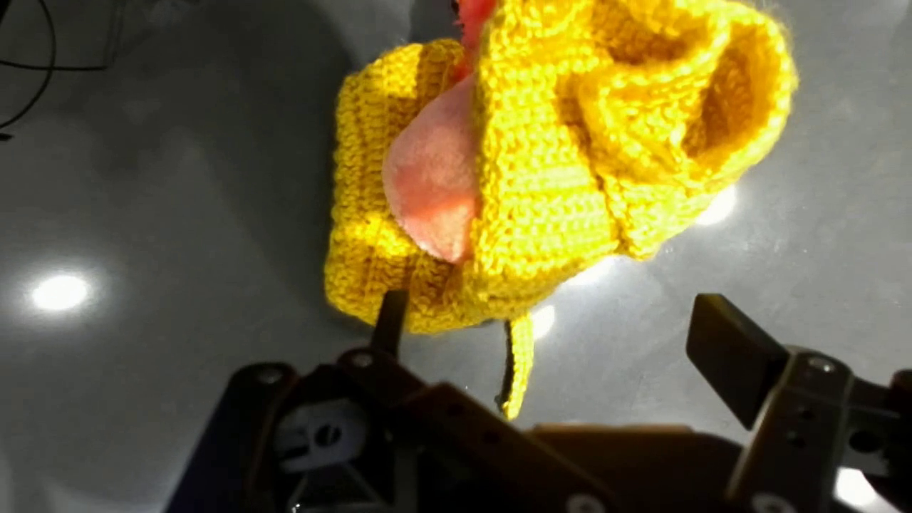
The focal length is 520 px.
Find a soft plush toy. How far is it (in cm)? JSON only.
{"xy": [546, 141], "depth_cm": 18.9}
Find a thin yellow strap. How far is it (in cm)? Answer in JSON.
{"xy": [521, 346], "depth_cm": 28.5}
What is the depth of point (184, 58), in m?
0.276
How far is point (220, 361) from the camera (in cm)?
29.0
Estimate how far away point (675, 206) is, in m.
0.212
